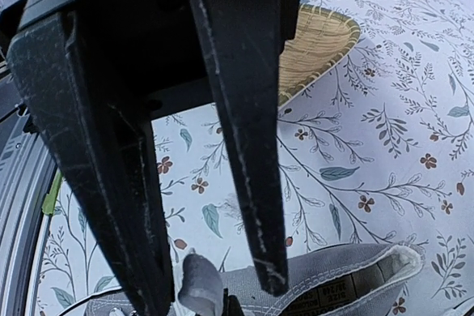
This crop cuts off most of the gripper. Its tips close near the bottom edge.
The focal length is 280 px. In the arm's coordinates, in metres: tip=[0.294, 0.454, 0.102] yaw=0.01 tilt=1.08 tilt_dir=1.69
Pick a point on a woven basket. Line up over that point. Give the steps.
Woven basket: at (327, 33)
Where the gripper would land: (220, 306)
Offset right in the picture ≈ 0.131 m
Offset up in the picture ≈ 0.295 m
Picture right, in the arm's axes = (cos(yaw), sin(yaw)) = (cos(0.01), sin(0.01)) = (1.000, 0.010)
Picture up, in the arm's axes = (-sin(yaw), cos(yaw)) = (-0.010, 1.000)
Move = offset right × picture right + offset up × picture up = 0.131 × (1.000, 0.010) + 0.295 × (-0.010, 1.000) = (0.128, 0.296) m
Target = tip + move = (0.294, 0.454) + (0.128, 0.296) = (0.422, 0.750) m
Distance to move = √(0.128² + 0.296²) = 0.322 m
Lined up before the move (within 0.02 m)? 0.322 ≥ 0.02, so no
